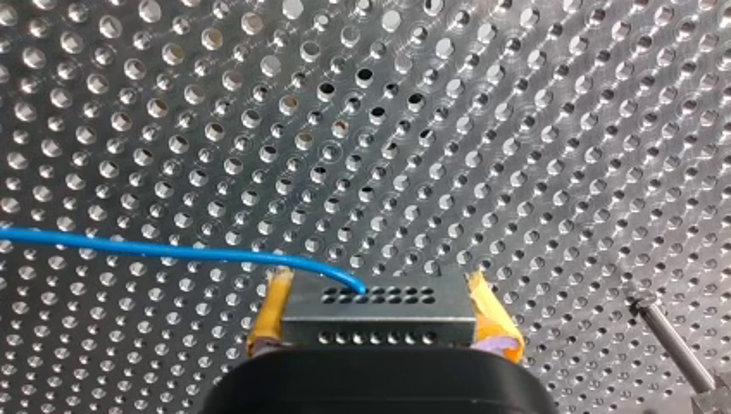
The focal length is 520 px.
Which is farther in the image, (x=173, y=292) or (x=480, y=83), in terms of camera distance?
(x=173, y=292)

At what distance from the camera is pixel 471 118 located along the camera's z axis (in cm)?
26.3

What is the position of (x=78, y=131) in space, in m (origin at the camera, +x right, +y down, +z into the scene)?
(-0.144, -0.044, 0.259)

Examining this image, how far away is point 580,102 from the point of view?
0.261 meters

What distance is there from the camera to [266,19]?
0.773ft

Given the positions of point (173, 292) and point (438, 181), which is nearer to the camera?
point (438, 181)

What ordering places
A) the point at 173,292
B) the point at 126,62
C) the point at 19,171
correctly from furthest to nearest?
the point at 173,292, the point at 19,171, the point at 126,62

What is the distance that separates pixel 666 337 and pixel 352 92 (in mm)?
231

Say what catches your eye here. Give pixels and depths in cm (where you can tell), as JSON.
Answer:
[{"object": "worktop", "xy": [516, 130], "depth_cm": 26.8}, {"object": "blue cable", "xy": [128, 244]}, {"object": "connector", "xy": [380, 326], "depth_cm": 11.1}]

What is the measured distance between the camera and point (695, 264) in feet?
1.039

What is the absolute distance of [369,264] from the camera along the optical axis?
0.308 metres

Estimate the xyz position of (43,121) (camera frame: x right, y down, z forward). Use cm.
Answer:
(-15.9, -4.9, 25.6)

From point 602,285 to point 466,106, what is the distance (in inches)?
5.92

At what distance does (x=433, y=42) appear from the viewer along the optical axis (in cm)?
24.3

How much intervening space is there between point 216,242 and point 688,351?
0.275m

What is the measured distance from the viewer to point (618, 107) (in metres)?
0.264

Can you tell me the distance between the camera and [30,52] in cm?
23.9

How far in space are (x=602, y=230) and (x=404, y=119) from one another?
13.6cm
